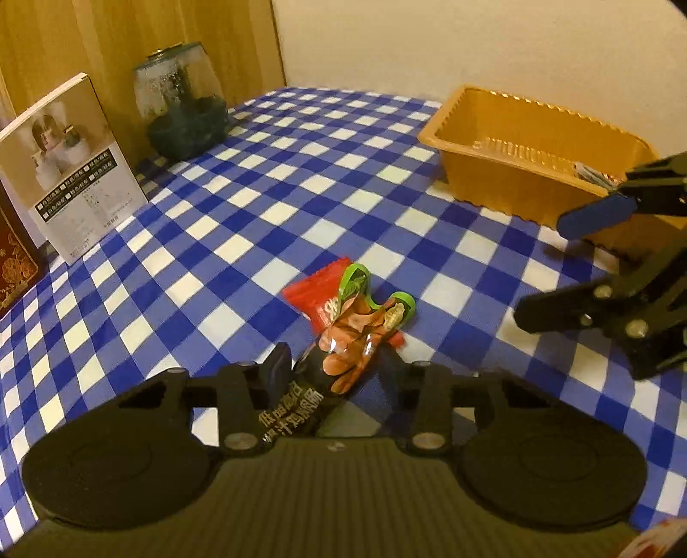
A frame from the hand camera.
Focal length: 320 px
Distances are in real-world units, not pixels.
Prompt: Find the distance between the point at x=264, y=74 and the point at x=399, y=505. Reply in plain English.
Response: The point at x=264, y=74 and the point at x=399, y=505 are 68.5 centimetres apart.

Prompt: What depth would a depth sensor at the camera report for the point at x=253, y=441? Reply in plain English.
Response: The camera's distance to the point at x=253, y=441 comes out to 6.0 centimetres.

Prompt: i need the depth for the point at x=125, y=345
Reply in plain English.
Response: Along the camera's viewing axis, the point at x=125, y=345 is 20.4 centimetres out.

